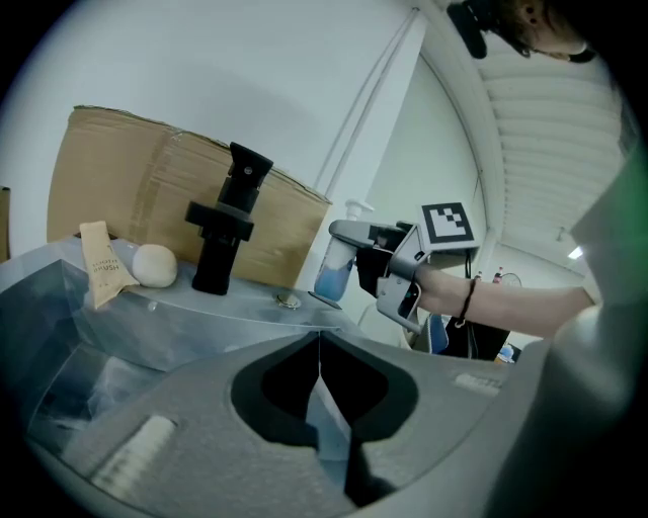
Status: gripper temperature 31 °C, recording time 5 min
- what depth is the spot at [331, 270] at
Report lengths in centimeters. Digits only.
= 22.0
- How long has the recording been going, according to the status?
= 5 min
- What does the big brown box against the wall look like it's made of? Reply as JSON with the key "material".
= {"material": "cardboard"}
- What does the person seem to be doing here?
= The person seems to be using a hand-held gripper to handle a clear bottle with bluish liquid.
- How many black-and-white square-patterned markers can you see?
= There is one black-and-white patterned marker.
